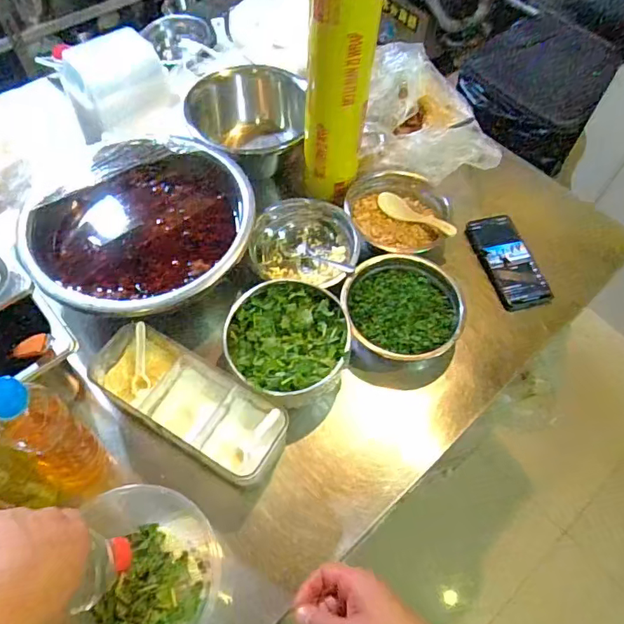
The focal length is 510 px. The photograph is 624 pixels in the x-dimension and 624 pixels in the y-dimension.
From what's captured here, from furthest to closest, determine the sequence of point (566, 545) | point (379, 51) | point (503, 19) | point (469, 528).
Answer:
point (503, 19)
point (469, 528)
point (566, 545)
point (379, 51)

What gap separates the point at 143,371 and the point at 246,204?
26.5 centimetres

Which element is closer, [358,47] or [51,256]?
[358,47]

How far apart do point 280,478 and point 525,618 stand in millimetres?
1314

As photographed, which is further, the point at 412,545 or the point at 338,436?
the point at 412,545

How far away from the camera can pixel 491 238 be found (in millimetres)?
791

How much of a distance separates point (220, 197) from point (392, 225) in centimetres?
26.5

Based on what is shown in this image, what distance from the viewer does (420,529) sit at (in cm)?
155.9

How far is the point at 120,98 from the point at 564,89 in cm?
121.2

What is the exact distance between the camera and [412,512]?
5.125 feet

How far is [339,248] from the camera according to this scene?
78.5 centimetres

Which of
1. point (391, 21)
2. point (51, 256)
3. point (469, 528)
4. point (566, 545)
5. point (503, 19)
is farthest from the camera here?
point (391, 21)

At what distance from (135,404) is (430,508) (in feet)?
3.912

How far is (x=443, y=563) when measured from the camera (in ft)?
5.121

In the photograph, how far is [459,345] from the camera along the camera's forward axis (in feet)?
2.313

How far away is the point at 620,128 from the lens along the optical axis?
141.6cm

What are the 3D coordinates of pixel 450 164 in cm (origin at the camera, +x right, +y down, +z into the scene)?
(22.7, -24.1, 82.8)

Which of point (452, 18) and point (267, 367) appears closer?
point (267, 367)

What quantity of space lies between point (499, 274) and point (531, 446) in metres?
1.052

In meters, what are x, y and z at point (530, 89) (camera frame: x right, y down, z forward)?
(0.667, -0.679, 1.540)

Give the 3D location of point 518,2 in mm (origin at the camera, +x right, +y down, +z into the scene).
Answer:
(740, -1108, 1805)

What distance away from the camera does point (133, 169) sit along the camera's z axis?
0.777 m

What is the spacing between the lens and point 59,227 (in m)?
0.723
